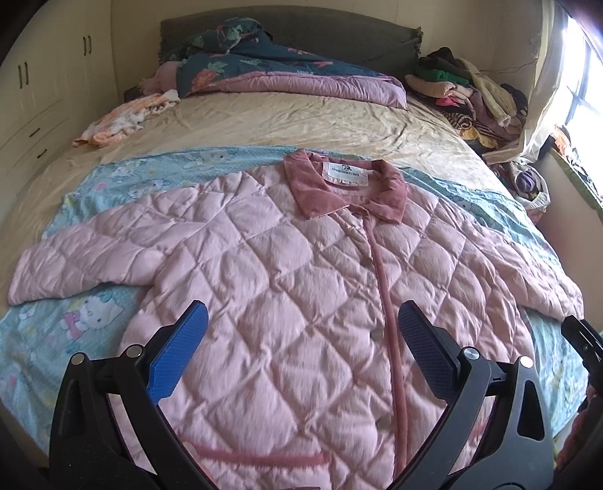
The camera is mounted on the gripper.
quick check: the surface at (104, 211) or the surface at (477, 130) closer to cam? Answer: surface at (104, 211)
Is it the case that the piled bedding near (264, 68) is closer to the camera than the pink quilted jacket near (302, 271)? Yes or no? Answer: no
depth of the bed near (286, 121)
(Unit: m) Just the number. Answer: 0.678
What's the spatial distance between the surface at (199, 384) and the piled bedding near (264, 68) (m)? Just the number. Answer: 1.211
